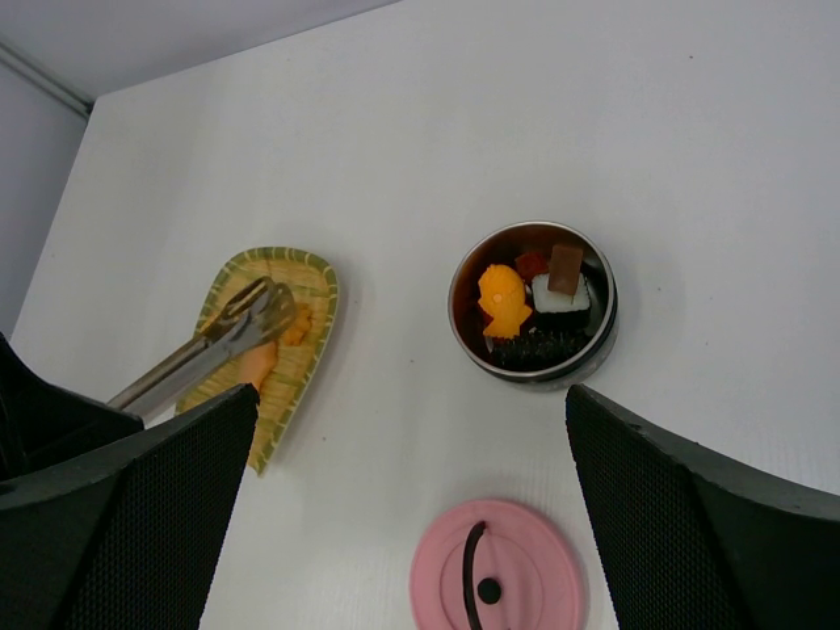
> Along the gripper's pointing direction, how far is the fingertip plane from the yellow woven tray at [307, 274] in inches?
10.9 inches
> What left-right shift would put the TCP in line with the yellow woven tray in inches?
4.1 inches left
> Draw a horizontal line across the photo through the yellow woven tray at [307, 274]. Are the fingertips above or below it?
below
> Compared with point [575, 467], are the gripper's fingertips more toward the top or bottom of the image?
top
